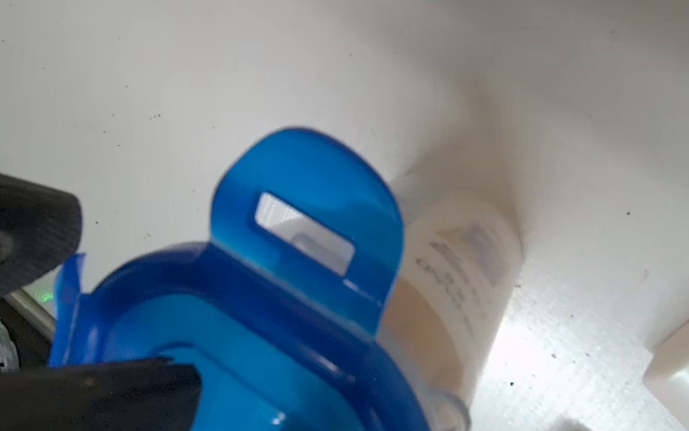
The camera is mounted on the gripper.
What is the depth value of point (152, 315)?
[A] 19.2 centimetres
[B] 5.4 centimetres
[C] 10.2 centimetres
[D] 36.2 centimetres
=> [C]
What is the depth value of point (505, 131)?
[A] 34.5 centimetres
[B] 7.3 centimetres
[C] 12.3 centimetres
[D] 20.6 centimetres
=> [D]
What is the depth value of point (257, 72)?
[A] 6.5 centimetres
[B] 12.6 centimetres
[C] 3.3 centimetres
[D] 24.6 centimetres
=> [D]
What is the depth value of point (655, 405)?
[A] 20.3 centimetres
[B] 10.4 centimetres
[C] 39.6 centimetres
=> [A]
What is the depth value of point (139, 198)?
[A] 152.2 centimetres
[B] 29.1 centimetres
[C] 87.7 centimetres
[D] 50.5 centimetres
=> [B]
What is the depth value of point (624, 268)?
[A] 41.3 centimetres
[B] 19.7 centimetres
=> [B]
